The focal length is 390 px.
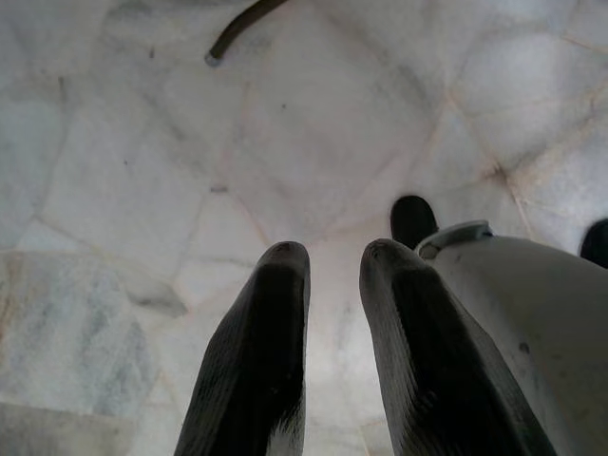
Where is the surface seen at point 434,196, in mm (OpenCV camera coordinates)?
(212, -50, 634)

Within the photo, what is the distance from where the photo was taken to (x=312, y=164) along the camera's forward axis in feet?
2.236

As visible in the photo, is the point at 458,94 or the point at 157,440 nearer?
the point at 458,94

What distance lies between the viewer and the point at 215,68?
713mm

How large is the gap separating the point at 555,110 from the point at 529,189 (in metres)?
0.128

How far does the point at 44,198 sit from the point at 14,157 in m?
0.122

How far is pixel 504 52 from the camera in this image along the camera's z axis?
0.606 m

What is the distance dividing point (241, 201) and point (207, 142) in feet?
0.427

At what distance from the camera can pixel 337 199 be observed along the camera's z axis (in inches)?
26.51

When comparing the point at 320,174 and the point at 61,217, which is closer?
the point at 320,174

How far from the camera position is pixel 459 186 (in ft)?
2.050

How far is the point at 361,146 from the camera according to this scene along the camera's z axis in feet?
2.163

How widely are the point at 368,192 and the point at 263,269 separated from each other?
591mm

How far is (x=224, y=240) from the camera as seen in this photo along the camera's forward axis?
28.54 inches

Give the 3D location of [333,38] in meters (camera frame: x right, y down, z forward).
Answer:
(0.048, -0.326, 0.664)

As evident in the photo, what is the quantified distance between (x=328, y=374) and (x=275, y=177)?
0.371 meters

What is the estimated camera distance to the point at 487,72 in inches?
24.09

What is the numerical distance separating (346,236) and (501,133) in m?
0.299

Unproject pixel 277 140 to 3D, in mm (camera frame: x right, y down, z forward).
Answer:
(-52, -156, 694)

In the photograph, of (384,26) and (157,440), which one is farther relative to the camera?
(157,440)

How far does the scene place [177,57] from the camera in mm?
730
